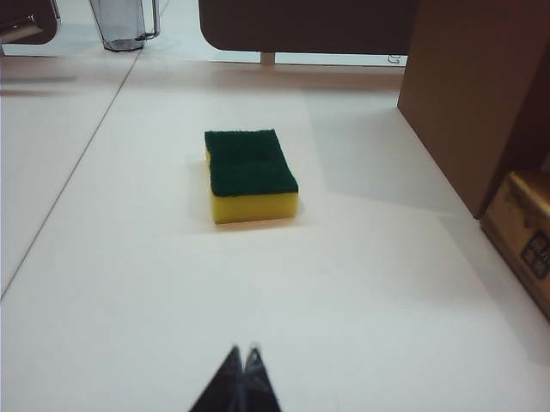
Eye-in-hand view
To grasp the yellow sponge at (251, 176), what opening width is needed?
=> 67 mm
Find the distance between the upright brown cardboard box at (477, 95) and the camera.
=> 331 mm
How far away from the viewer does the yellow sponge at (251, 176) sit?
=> 321 mm
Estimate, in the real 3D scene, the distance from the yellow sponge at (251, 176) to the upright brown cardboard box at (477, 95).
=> 203 mm
